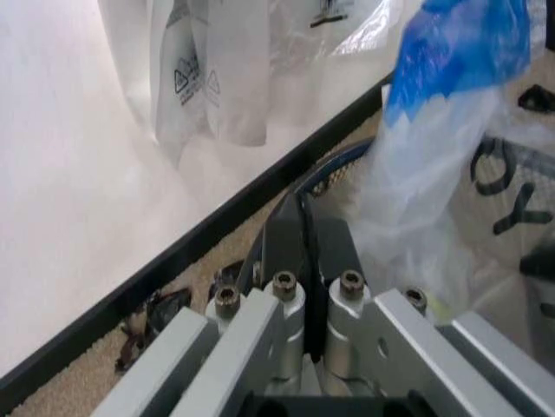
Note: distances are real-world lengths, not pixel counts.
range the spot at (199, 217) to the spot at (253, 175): 3.8 in
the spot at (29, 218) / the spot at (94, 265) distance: 3.5 in
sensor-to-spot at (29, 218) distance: 11.5 in
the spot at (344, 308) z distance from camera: 3.4 in
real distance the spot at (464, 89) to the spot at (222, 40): 7.3 in
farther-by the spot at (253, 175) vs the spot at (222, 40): 8.3 in
